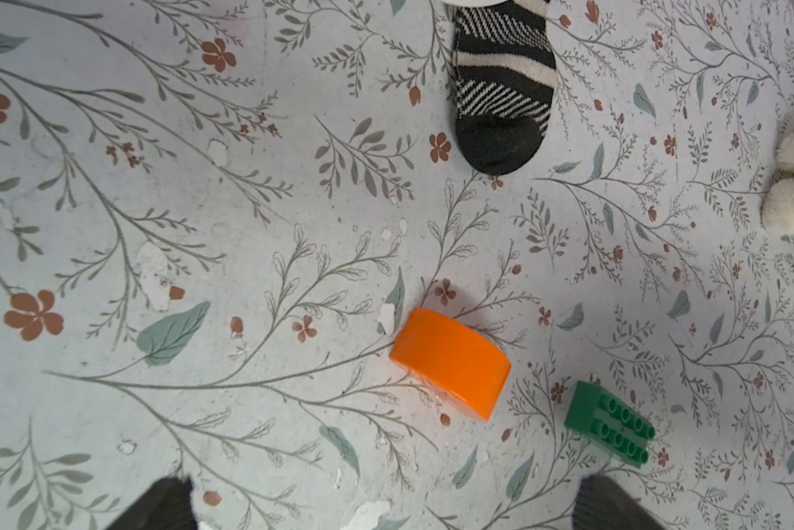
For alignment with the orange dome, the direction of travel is right.
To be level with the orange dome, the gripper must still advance 0.120 m.
